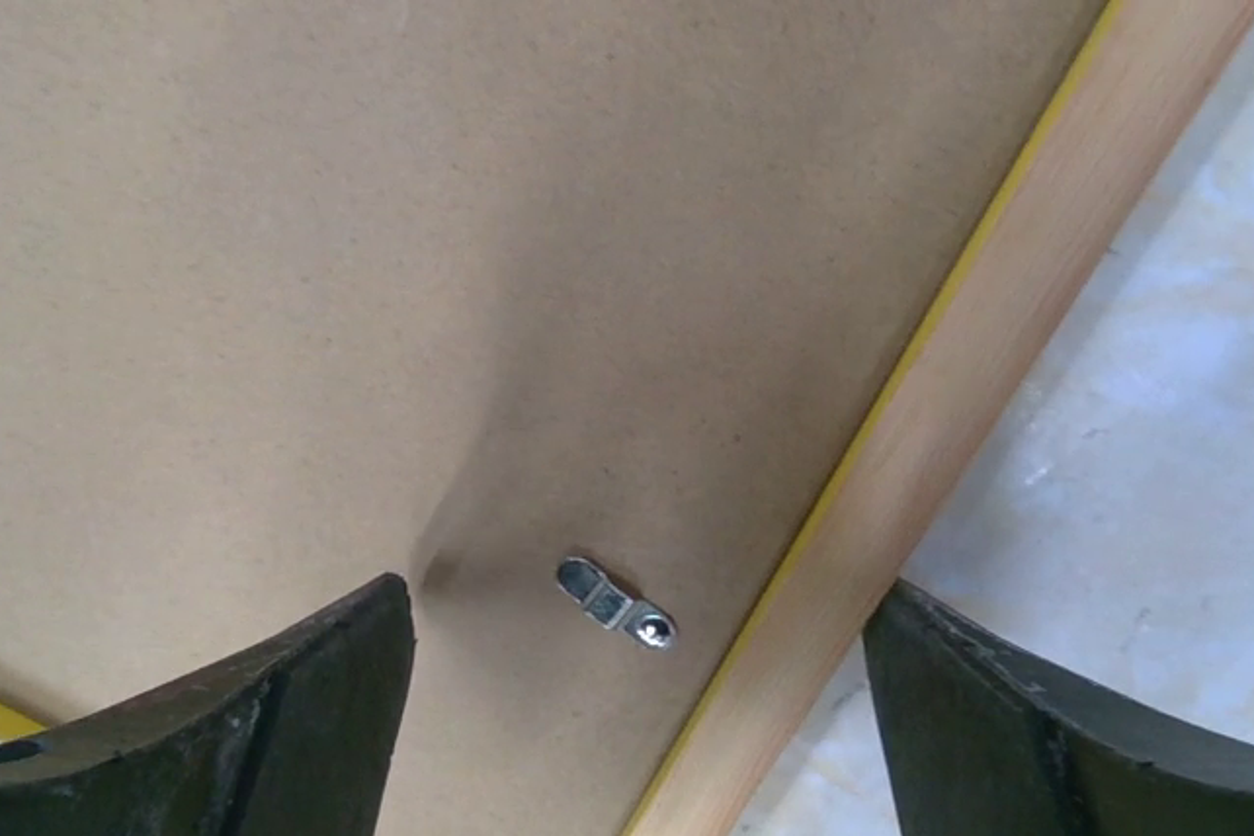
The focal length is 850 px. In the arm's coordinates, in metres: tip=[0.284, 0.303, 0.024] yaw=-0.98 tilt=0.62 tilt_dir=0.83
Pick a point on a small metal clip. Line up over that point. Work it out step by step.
Small metal clip: pixel (620, 610)
Where the gripper would land: (640, 583)
Offset right in the image ≈ -0.004 m
Offset up in the image ≈ -0.006 m
Image right, in the arm's axes = (cos(yaw), sin(yaw)) = (cos(-0.98), sin(-0.98)) = (0.557, -0.830)
Image up, in the arm's axes = (-sin(yaw), cos(yaw)) = (0.830, 0.557)
Move = offset right * image right + offset up * image up = -0.004 * (0.557, -0.830) + (-0.006) * (0.830, 0.557) = (-0.007, 0.000) m
New position = tip + move = (0.284, 0.303) + (-0.007, 0.000) = (0.277, 0.303) m
Distance to move = sqrt((-0.007)^2 + 0.000^2) = 0.007 m
Lined up already (within 0.02 m)? 0.007 < 0.02, so yes
